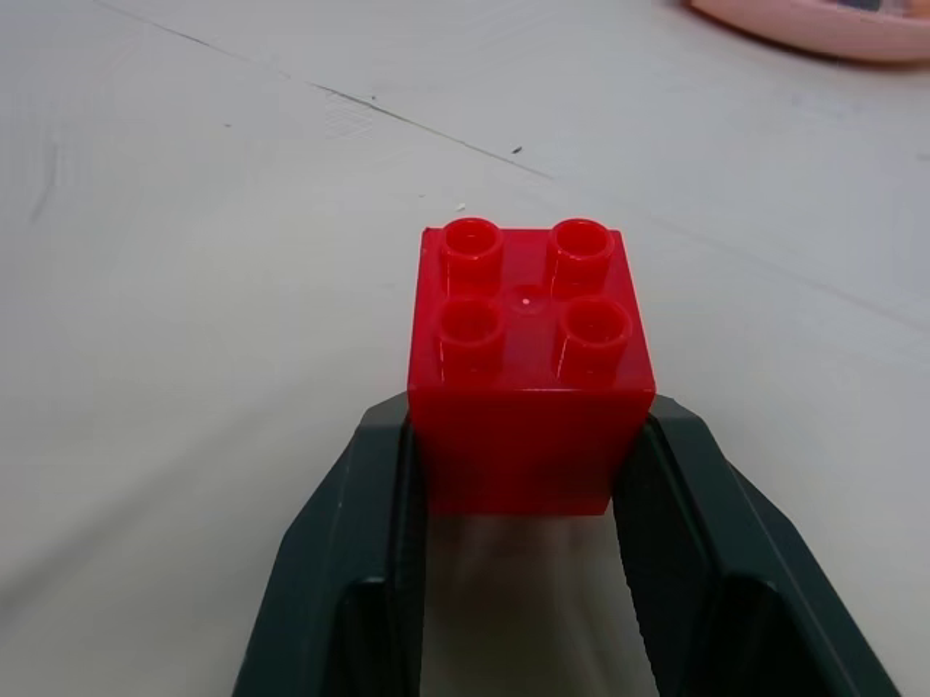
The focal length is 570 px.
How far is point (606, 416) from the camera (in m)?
0.073
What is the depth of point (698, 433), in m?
0.073
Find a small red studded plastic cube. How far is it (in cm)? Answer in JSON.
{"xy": [531, 385], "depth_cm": 7.0}
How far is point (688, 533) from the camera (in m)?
0.062
